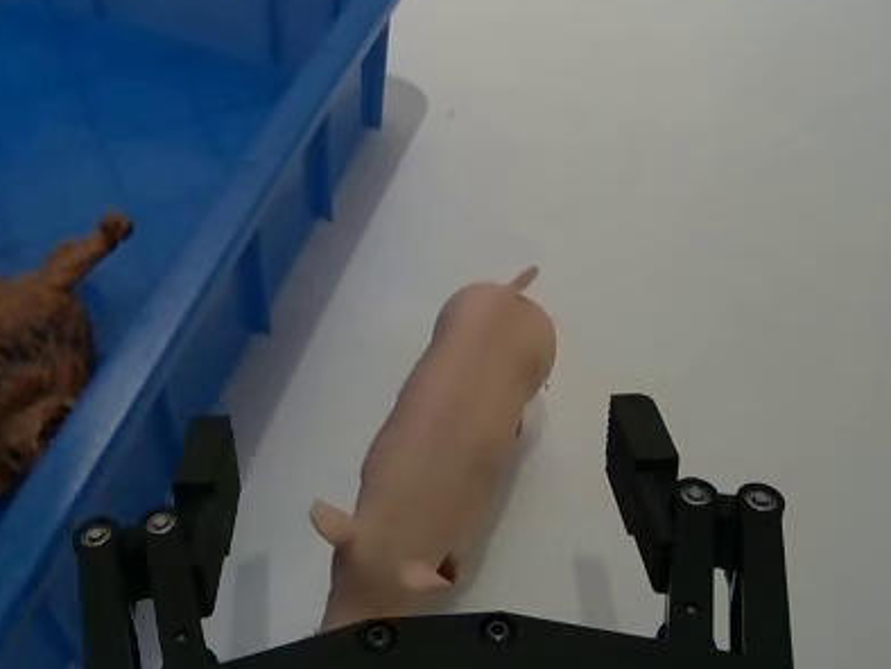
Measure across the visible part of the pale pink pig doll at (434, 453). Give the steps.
Actual size ≈ 3.1 cm
Edges: (384, 420), (500, 496)
Size in the image = sqrt((500 - 384)^2 + (496 - 420)^2) = 139 px
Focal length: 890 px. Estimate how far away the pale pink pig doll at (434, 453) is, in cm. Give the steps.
Depth = focal length * actual size / size in the image = 890 * 3.1 / 139 = 19.8 cm
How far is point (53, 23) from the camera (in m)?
0.335
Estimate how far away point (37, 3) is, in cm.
34.0
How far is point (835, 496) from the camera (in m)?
0.237
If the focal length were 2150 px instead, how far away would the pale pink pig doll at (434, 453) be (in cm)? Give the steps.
Depth = focal length * actual size / size in the image = 2150 * 3.1 / 139 = 47.9 cm
